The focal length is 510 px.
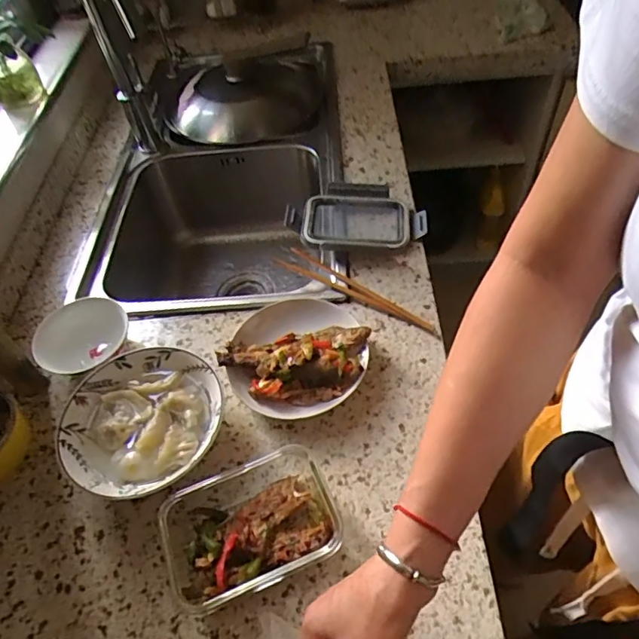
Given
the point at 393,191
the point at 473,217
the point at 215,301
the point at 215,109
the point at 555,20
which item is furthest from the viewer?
the point at 473,217

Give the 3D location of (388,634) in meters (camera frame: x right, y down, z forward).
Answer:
(0.042, 0.192, 0.308)

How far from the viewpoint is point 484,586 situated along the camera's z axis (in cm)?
45.5

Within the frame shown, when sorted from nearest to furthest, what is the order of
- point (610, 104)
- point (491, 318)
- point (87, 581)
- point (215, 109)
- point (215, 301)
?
point (610, 104) → point (491, 318) → point (87, 581) → point (215, 301) → point (215, 109)

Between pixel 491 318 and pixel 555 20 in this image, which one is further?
pixel 555 20

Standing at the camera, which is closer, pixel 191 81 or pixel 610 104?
pixel 610 104

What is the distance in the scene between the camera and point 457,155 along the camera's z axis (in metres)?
1.402

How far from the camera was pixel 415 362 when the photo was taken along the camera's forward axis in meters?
0.603

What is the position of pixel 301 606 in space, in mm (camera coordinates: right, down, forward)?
(-17, 263, 462)

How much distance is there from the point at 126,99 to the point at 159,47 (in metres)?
0.299

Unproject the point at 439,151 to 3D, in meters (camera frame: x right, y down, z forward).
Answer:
(0.329, -0.461, 1.384)

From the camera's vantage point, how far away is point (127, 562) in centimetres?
49.7

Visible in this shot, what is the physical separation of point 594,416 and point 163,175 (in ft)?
2.661

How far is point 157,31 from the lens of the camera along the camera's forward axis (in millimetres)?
1085

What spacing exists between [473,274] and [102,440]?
138.0 cm

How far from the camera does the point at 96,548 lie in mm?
507

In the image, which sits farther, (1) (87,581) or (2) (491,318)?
(1) (87,581)

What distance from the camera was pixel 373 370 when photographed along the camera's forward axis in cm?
60.2

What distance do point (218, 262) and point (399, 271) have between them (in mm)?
473

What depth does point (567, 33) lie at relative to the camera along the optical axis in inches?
42.23

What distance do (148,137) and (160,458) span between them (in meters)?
0.650

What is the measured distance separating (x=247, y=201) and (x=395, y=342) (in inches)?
20.45

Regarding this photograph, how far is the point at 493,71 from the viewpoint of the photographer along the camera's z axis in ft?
3.561
